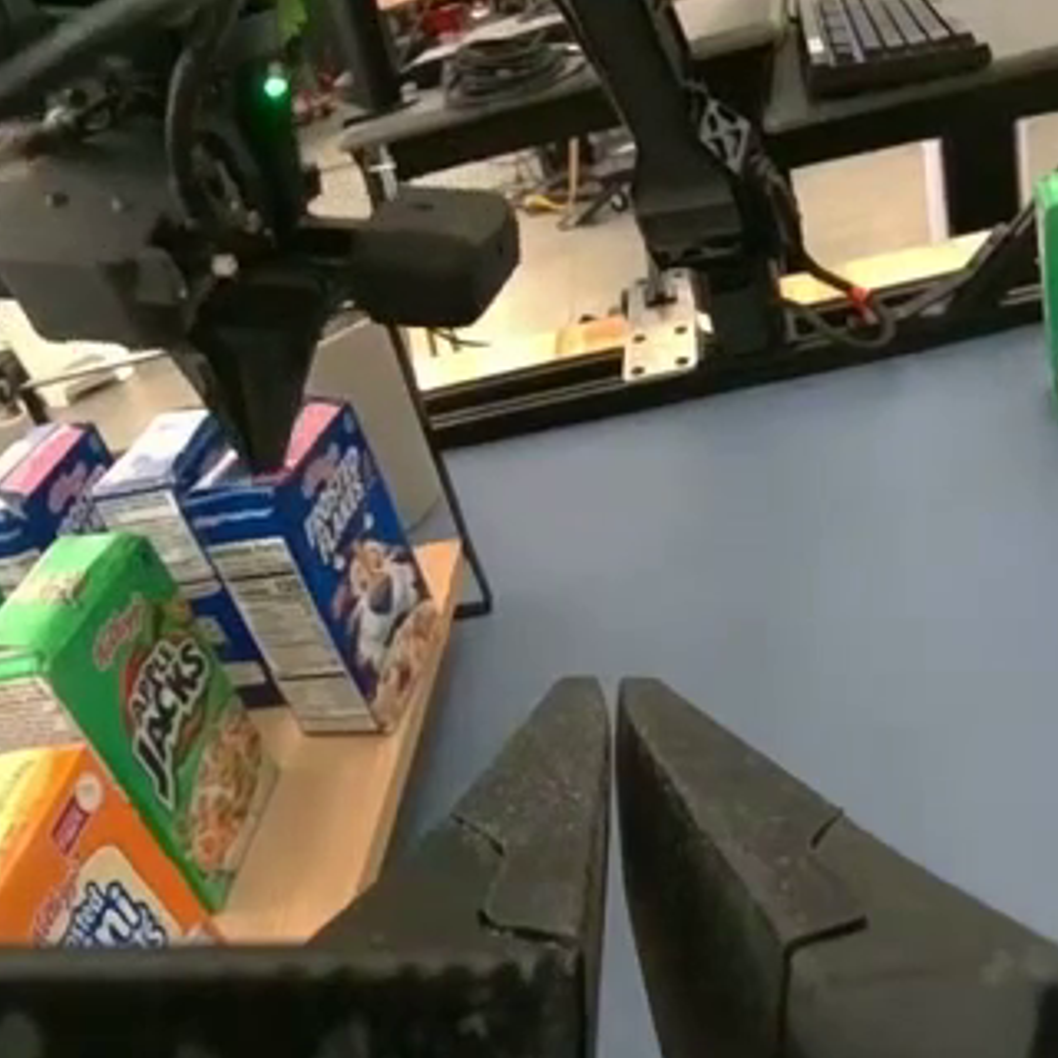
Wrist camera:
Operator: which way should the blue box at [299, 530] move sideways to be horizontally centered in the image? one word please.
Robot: Right.
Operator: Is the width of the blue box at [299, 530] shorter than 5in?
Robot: Yes.
